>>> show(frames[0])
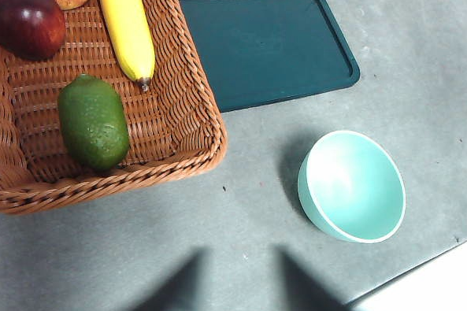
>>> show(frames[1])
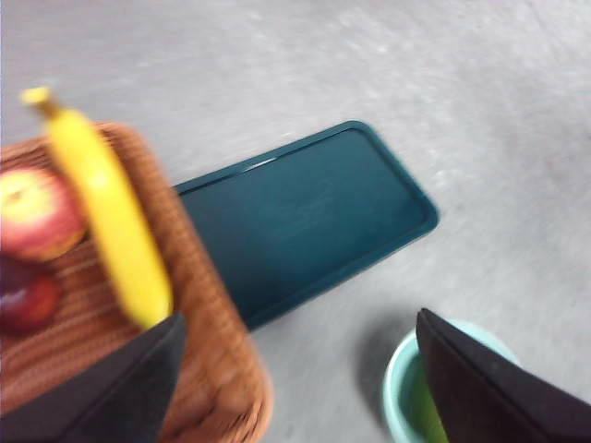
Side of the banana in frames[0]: left.
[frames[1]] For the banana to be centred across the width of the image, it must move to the right.
